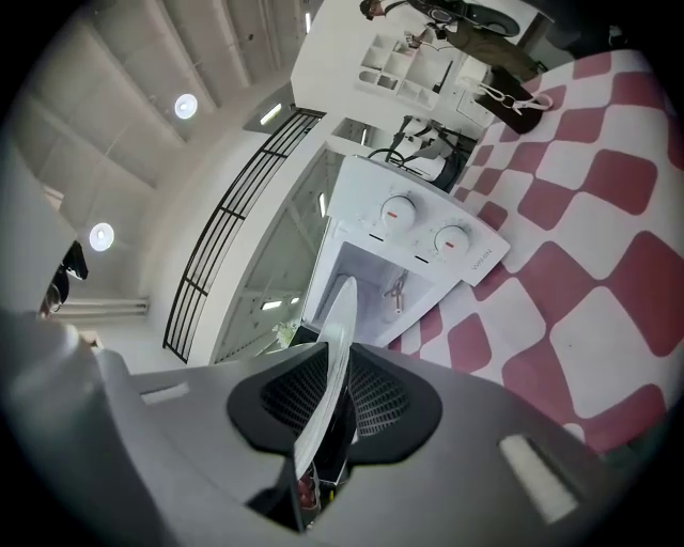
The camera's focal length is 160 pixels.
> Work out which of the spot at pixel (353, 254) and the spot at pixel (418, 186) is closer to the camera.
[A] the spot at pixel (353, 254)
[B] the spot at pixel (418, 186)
[B] the spot at pixel (418, 186)
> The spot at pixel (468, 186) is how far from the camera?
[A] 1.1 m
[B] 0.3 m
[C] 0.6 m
[B] 0.3 m
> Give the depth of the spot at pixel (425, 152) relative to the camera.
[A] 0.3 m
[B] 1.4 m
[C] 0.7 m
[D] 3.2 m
[B] 1.4 m
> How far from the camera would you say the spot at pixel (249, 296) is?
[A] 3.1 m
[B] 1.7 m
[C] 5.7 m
[A] 3.1 m
